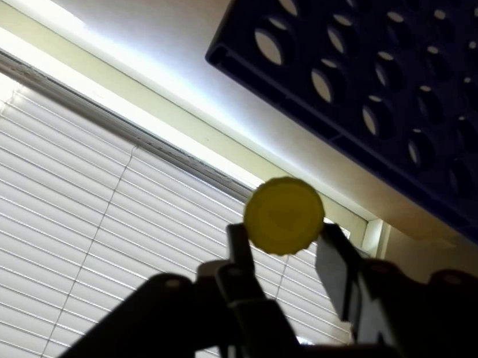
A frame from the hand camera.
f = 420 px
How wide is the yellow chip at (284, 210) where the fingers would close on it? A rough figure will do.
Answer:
3 centimetres
